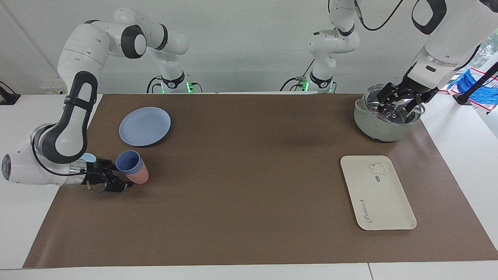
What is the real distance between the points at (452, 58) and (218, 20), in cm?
135.5
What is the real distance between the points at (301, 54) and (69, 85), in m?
1.523
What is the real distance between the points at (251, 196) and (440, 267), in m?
0.672
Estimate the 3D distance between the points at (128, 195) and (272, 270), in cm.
59.7
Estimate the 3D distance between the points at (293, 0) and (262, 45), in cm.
35.1
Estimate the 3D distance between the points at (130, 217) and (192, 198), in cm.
22.5
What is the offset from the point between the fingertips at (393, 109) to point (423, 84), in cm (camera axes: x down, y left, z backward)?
-3.4, 4.4, 19.0
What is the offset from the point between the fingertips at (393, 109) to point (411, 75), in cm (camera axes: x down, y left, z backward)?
-5.7, 6.7, 18.4
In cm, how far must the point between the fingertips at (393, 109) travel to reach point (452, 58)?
23.1
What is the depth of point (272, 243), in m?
0.825
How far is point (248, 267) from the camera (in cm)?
77.9
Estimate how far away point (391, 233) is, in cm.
84.8
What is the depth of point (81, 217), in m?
0.860
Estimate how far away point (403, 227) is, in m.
0.860
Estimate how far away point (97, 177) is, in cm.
77.5
